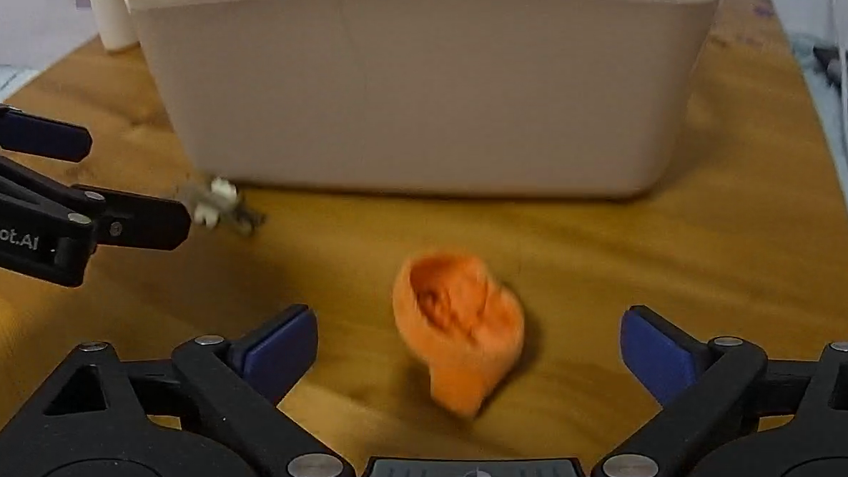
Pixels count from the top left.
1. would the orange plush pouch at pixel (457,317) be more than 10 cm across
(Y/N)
N
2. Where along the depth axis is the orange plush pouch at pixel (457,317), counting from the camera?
Approximately 19.4 cm
